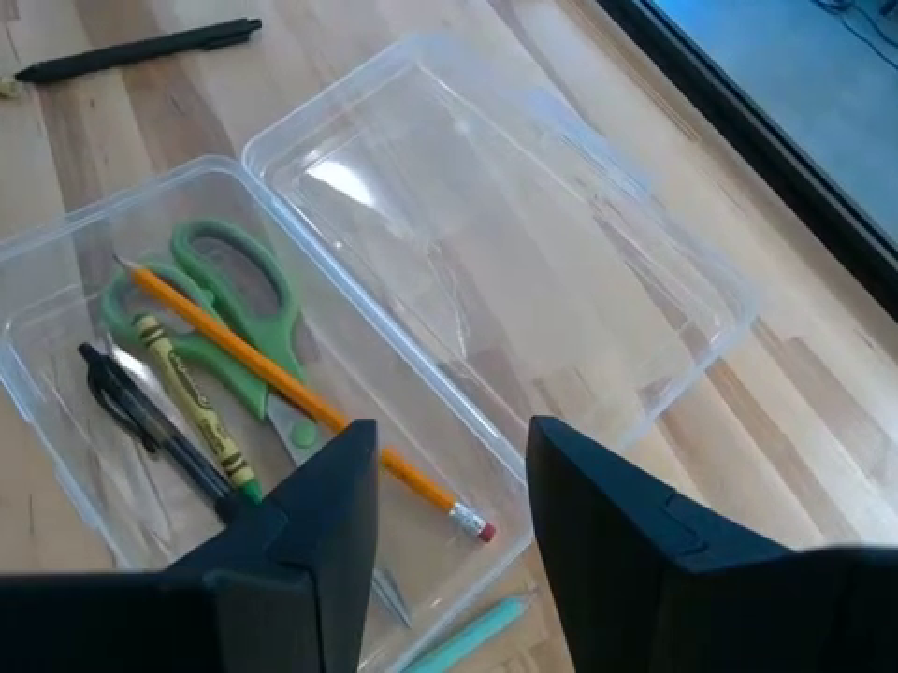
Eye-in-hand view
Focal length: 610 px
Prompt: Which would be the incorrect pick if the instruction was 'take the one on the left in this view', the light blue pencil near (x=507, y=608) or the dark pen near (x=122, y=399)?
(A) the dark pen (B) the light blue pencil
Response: (B) the light blue pencil

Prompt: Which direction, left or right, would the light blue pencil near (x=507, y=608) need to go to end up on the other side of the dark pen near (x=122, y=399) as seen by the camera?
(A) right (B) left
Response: (B) left

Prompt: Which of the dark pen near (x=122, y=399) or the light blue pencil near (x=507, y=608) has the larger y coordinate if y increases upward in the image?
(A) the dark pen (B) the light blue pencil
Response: (A) the dark pen

